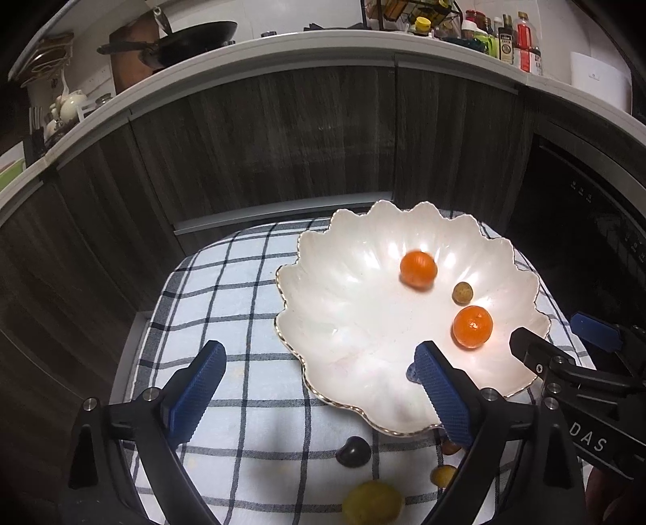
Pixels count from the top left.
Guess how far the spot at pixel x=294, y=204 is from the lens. About 0.576 m from the camera.
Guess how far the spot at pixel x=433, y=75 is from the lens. About 0.360 m from the camera.
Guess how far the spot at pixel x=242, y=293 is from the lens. About 0.317 m from the camera.
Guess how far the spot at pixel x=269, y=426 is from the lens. About 0.199 m from the camera.
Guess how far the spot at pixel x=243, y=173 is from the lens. About 0.512 m from the camera.
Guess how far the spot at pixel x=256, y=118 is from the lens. About 0.424 m from the camera.
